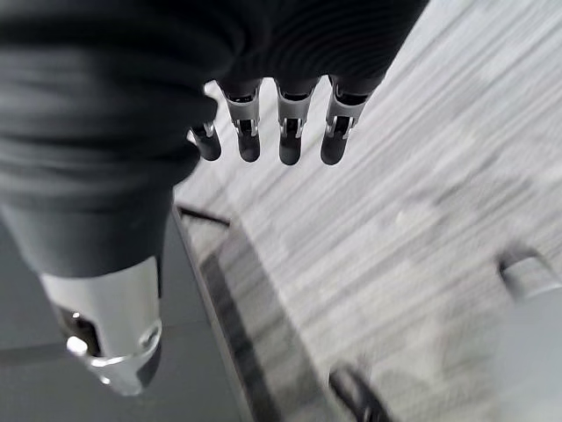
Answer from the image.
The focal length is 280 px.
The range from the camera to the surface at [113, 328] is 6.9cm.
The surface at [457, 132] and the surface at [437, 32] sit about 27.7cm from each other.
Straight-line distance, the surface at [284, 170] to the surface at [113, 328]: 76.8cm.
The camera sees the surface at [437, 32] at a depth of 67.1cm.
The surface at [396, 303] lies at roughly 58.3cm from the camera.
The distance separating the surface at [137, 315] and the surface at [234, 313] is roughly 75.5cm.
